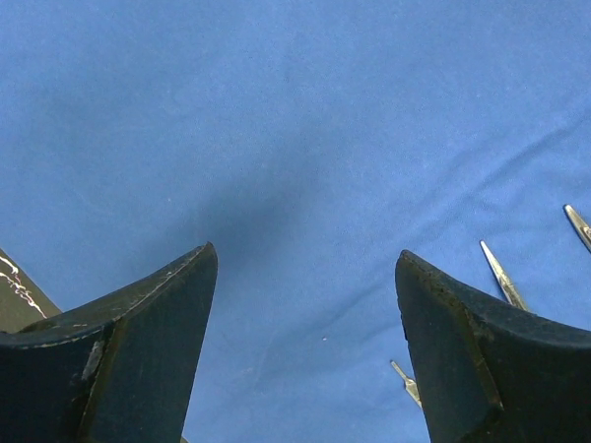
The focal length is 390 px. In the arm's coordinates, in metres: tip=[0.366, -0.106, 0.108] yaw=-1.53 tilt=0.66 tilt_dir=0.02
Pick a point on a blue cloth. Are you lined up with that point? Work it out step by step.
Blue cloth: at (318, 123)
Where the gripper would land if it went straight down: (304, 210)
Error right in the image ≈ 0.008 m
Error up in the image ≈ 0.052 m
Image right, in the arm's axes = (cos(yaw), sin(yaw)) = (cos(-1.53), sin(-1.53)) = (0.041, -0.999)
Image up, in the arm's axes = (-sin(yaw), cos(yaw)) = (0.999, 0.041)
Move = error right * image right + error up * image up = 0.008 * (0.041, -0.999) + 0.052 * (0.999, 0.041) = (0.052, -0.006) m
New position = tip + move = (0.366, -0.106) + (0.052, -0.006) = (0.418, -0.112) m
Length of the move = sqrt(0.052^2 + (-0.006)^2) = 0.052 m
Lined up (within 0.02 m)? 0.052 >= 0.02, so no
